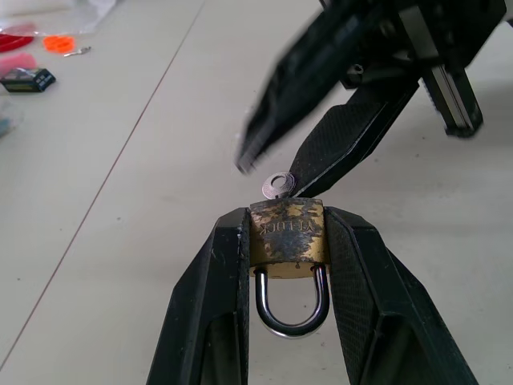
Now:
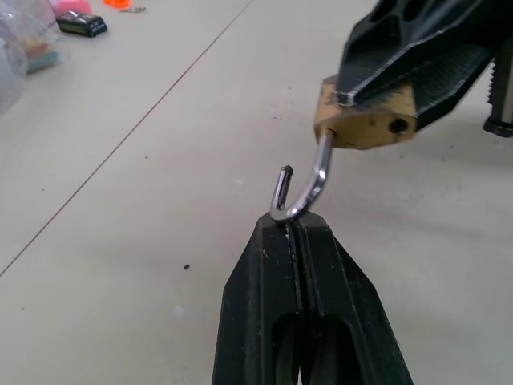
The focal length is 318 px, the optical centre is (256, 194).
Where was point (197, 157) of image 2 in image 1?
[171, 206]
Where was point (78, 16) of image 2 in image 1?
[22, 72]
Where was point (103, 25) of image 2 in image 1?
[49, 76]
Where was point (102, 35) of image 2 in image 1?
[51, 87]
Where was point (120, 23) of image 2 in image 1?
[67, 70]
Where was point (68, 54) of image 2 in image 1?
[20, 117]
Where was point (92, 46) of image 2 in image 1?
[42, 101]
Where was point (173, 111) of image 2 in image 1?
[138, 158]
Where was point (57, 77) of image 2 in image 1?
[12, 145]
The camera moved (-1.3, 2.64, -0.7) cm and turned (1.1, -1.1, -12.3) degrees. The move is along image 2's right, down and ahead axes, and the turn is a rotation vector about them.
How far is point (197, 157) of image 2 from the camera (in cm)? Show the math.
Match in image 1: (171, 206)
Lens distortion: small
Without the rotation = (171, 206) rotated by (-1.1, 1.1, 12.3) degrees = (176, 194)
Shift in y = 194 - 157 = 37 px
Pixels from centre = 194 - 194 = 0 px
Depth = (focal length * move down - pixels from centre * move ahead) / shift = (318 * 2.64 - 0 * (-0.7)) / 37 = (839.52 - 0) / 37 = 839.52 / 37 = 22.7 cm
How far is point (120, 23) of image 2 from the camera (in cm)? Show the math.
Match in image 1: (67, 70)
Lens distortion: small
Without the rotation = (67, 70) rotated by (-1.1, 1.1, 12.3) degrees = (106, 42)
Shift in y = 42 - 23 = 19 px
Pixels from centre = 42 - 194 = -152 px
Depth = (focal length * move down - pixels from centre * move ahead) / shift = (318 * 2.64 - (-152) * (-0.7)) / 19 = (839.52 - 106.4) / 19 = 733.12 / 19 = 38.6 cm
